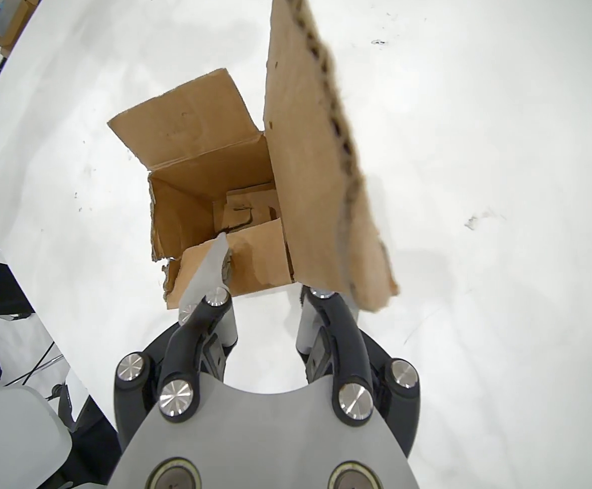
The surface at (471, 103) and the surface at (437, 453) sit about 10.0 inches from each other.
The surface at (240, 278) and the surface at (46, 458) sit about 16.0 inches from each other.
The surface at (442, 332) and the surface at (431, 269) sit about 1.8 inches from each other.
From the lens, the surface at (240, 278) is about 4.8 inches away.
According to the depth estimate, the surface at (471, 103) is 6.9 inches from the camera.
